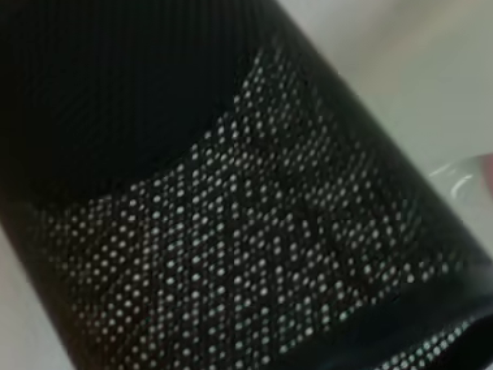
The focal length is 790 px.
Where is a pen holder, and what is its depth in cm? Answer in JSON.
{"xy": [242, 284], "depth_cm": 12.5}
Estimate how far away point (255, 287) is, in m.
0.124
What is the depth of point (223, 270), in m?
0.128
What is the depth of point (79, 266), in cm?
14.4
